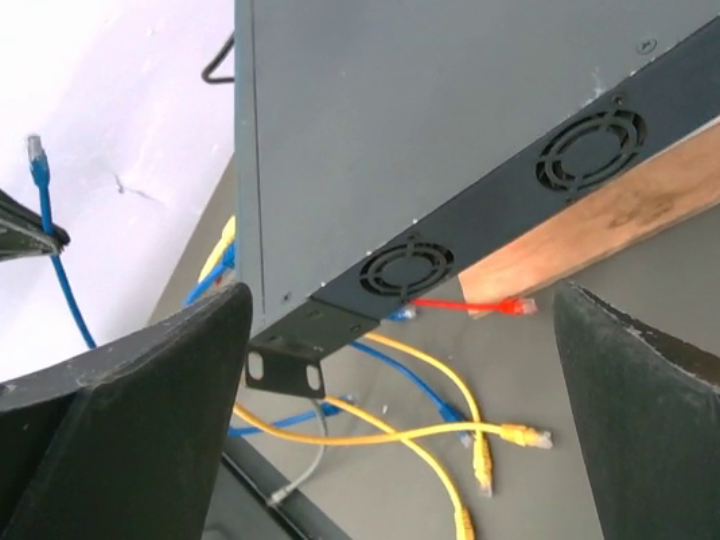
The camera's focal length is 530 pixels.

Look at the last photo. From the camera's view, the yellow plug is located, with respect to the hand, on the right.
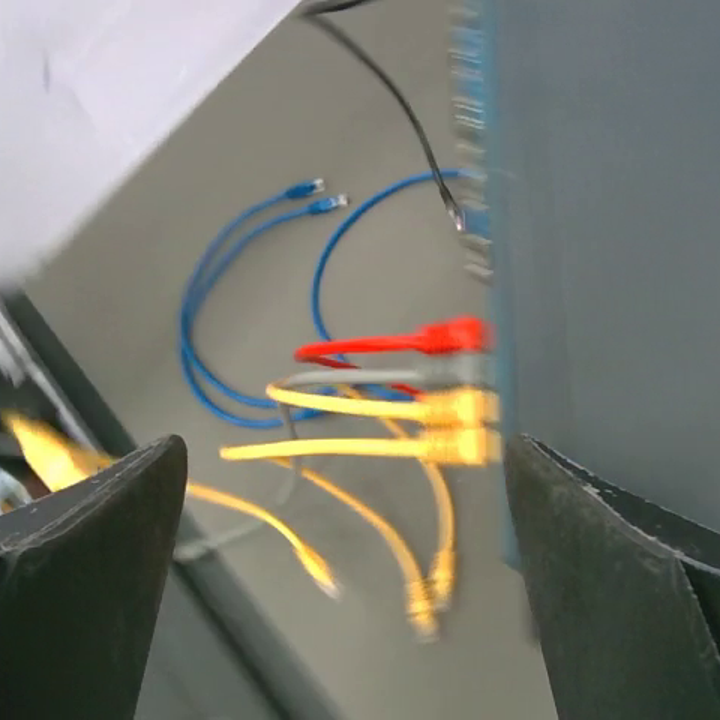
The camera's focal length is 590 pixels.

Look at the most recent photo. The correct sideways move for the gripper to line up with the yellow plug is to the left.
